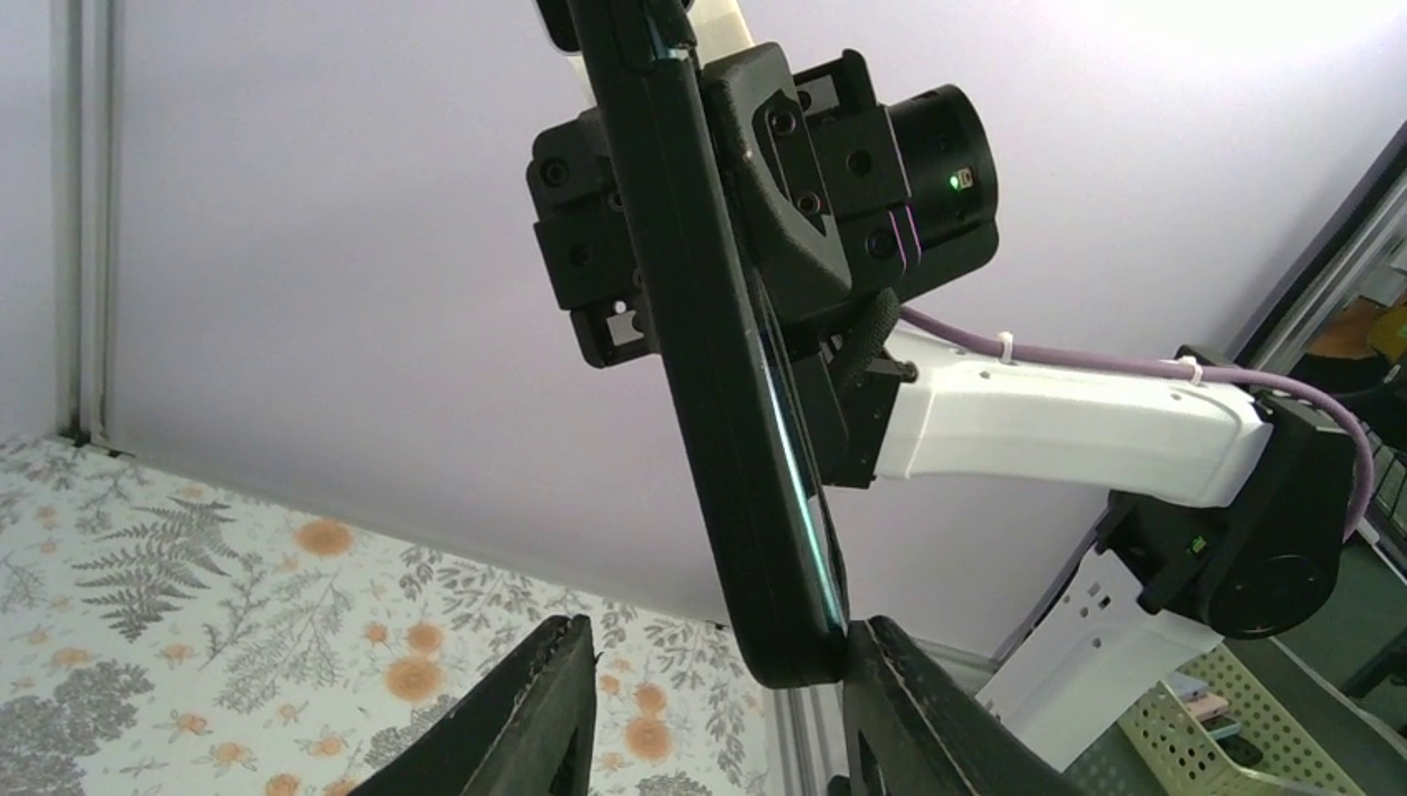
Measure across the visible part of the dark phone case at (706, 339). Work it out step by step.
Actual size ≈ 1.4 cm
Edges: (660, 352), (769, 323)
Apparent size = √((769 - 660)² + (352 - 323)²) = 113 px
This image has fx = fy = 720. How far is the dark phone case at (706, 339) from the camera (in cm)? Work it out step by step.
Distance from the camera = focal length · actual size / apparent size = 720 · 1.4 / 113 = 8.9 cm
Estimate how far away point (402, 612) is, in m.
0.613
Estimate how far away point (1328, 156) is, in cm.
60.6
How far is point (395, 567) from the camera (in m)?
0.654
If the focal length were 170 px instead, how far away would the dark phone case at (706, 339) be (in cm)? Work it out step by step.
Distance from the camera = focal length · actual size / apparent size = 170 · 1.4 / 113 = 2.1 cm
